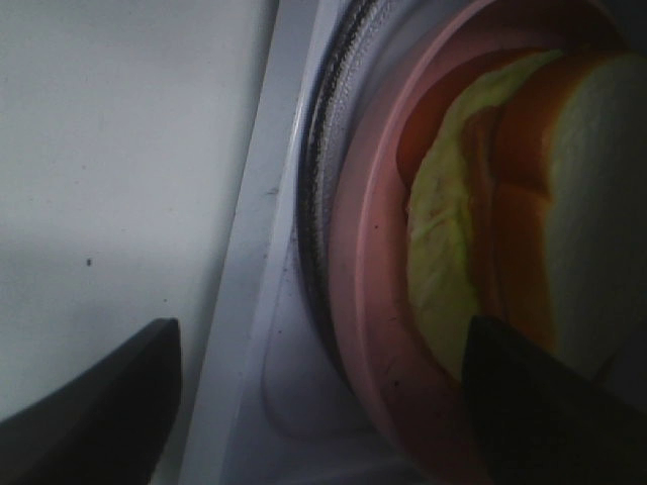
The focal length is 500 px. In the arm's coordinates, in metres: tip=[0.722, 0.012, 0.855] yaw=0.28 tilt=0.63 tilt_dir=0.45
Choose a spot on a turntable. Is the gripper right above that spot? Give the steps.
Turntable: pixel (315, 171)
Spot straight below the gripper: (163, 244)
Gap right in the image ≈ 0.039 m
Gap up in the image ≈ 0.032 m
Image right, in the arm's axes = (cos(yaw), sin(yaw)) = (cos(0.28), sin(0.28)) = (0.961, 0.276)
Image up, in the arm's axes = (-sin(yaw), cos(yaw)) = (-0.276, 0.961)
Move = gap right × image right + gap up × image up = 0.039 × (0.961, 0.276) + 0.032 × (-0.276, 0.961) = (0.029, 0.042) m
Target = tip + move = (0.722, 0.012) + (0.029, 0.042) = (0.751, 0.054) m
Distance to move = √(0.029² + 0.042²) = 0.051 m
Lined up (within 0.02 m)? 0.051 ≥ 0.02, so no
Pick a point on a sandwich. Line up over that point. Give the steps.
Sandwich: pixel (527, 203)
Spot straight below the gripper: (163, 244)
Gap right in the image ≈ 0.106 m
Gap up in the image ≈ 0.019 m
Image right, in the arm's axes = (cos(yaw), sin(yaw)) = (cos(0.28), sin(0.28)) = (0.961, 0.276)
Image up, in the arm's axes = (-sin(yaw), cos(yaw)) = (-0.276, 0.961)
Move = gap right × image right + gap up × image up = 0.106 × (0.961, 0.276) + 0.019 × (-0.276, 0.961) = (0.097, 0.048) m
Target = tip + move = (0.722, 0.012) + (0.097, 0.048) = (0.819, 0.060) m
Distance to move = √(0.097² + 0.048²) = 0.108 m
Lined up before the move (within 0.02 m)? 0.108 ≥ 0.02, so no
